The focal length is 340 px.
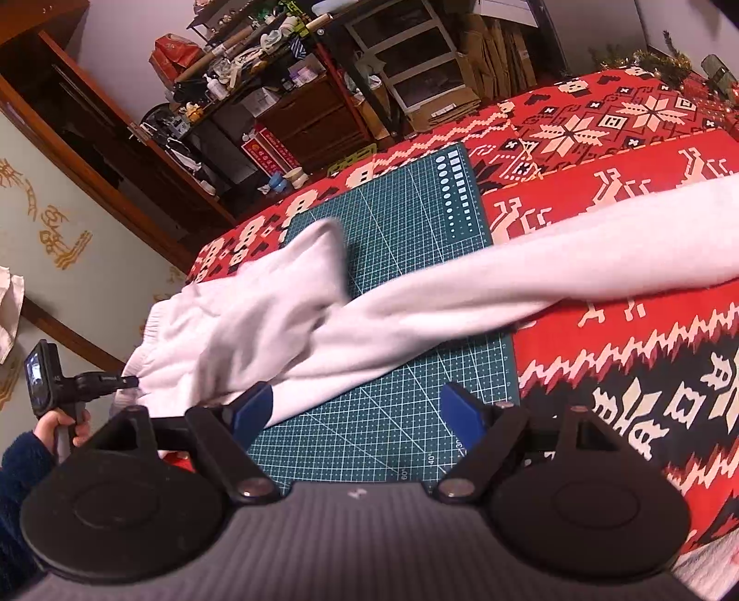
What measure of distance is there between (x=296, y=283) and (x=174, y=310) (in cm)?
31.7

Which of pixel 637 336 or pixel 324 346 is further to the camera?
pixel 324 346

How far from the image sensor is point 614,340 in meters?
0.197

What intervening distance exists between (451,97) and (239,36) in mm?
1143

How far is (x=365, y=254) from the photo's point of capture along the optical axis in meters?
0.397

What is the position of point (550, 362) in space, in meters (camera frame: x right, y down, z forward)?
(0.135, 0.038, 0.220)

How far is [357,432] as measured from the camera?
27.4 centimetres

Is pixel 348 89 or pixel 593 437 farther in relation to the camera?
pixel 348 89

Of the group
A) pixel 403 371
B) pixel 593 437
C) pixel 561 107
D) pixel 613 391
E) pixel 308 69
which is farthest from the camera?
pixel 308 69

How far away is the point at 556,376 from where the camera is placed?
0.693 feet

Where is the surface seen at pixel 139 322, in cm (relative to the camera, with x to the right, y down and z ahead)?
(-110.4, 6.3, 143.8)

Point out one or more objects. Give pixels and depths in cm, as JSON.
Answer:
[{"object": "cutting mat", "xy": [406, 220], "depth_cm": 39.0}]

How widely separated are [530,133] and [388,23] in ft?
4.930

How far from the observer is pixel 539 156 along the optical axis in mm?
332

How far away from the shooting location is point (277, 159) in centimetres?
177.4

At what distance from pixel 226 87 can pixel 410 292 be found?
172.7 centimetres

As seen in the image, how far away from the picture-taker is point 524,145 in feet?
1.165

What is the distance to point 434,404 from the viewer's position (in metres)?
0.252
